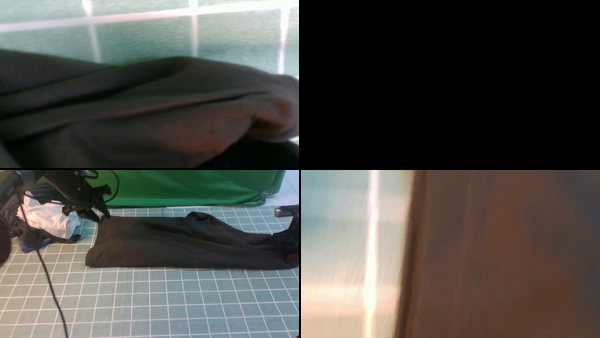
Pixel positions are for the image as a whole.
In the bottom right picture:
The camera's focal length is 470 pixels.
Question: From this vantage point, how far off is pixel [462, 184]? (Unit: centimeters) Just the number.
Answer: 19.1

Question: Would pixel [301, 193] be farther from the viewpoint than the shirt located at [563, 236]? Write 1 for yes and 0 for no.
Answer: 0

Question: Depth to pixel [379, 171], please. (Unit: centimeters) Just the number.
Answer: 18.2

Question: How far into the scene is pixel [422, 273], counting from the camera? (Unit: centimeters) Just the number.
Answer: 19.3

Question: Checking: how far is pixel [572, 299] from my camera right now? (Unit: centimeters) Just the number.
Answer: 21.4

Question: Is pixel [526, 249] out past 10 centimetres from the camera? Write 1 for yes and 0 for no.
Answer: 1

